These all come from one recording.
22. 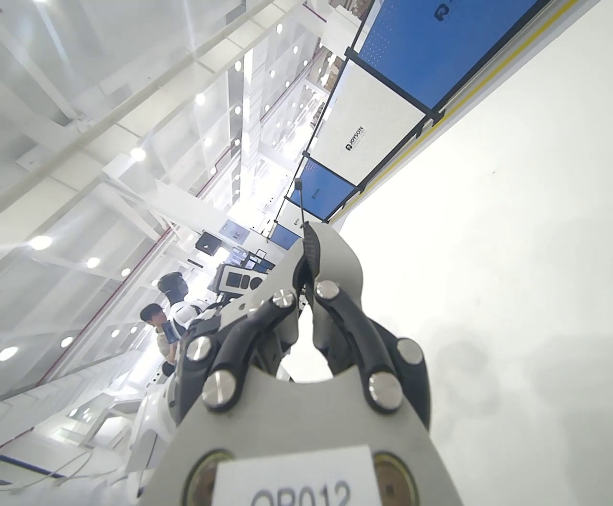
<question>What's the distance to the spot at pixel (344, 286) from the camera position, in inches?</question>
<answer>About 3.7 inches.</answer>
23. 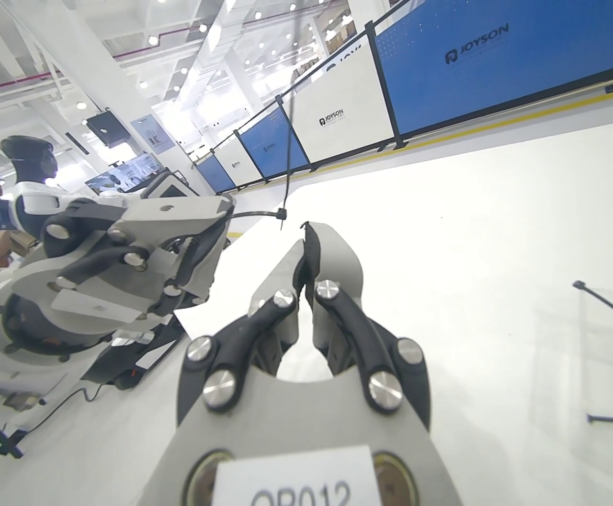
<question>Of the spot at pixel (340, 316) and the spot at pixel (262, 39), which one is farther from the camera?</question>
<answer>The spot at pixel (262, 39).</answer>
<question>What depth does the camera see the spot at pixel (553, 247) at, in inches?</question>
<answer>About 8.5 inches.</answer>
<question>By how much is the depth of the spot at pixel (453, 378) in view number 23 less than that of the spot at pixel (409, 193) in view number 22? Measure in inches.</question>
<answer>10.8 inches.</answer>
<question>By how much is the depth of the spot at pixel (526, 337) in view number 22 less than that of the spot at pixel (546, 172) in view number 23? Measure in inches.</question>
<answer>5.5 inches.</answer>
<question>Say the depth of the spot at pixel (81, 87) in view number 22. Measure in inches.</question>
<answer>About 97.7 inches.</answer>
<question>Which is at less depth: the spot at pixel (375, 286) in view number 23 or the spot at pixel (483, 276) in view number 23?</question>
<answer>The spot at pixel (483, 276) in view number 23.</answer>
